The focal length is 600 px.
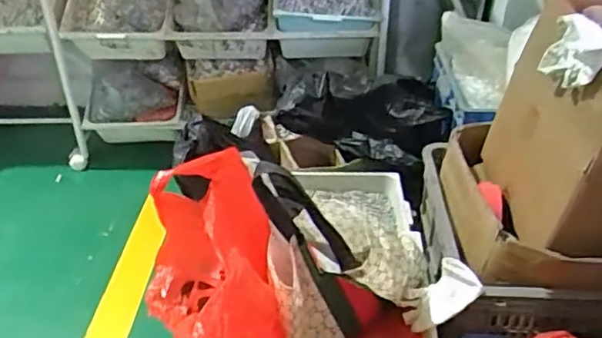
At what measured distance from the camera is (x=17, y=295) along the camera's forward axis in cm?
138.6

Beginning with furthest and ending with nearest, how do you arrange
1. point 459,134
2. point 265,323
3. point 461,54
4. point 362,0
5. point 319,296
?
point 362,0, point 461,54, point 459,134, point 319,296, point 265,323

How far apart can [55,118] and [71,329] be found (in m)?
0.73

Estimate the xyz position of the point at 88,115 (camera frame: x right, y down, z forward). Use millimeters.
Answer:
(-621, -156, 1744)

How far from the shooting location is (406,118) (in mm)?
1322

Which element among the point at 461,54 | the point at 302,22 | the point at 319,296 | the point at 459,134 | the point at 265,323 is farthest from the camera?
the point at 302,22

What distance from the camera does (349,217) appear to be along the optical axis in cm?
94.3

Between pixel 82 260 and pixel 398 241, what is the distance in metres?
0.88

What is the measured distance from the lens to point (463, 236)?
1055 mm

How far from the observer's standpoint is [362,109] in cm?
135.8

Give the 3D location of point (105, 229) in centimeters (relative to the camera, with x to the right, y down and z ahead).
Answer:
(-52.3, 16.2, 160.2)

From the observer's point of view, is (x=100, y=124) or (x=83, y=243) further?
(x=100, y=124)

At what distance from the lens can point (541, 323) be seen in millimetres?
948

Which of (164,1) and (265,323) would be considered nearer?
(265,323)

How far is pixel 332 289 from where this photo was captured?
37.25 inches

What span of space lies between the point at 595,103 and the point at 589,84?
33 millimetres

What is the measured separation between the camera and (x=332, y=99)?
1385mm

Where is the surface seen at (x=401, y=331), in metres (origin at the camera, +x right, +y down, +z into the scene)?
(0.161, 0.261, 0.957)

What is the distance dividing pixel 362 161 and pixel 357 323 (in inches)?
19.38

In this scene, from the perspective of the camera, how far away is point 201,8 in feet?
5.25

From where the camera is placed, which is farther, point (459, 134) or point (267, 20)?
point (267, 20)

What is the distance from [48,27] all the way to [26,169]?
1.486ft

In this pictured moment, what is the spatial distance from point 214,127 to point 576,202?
587 mm
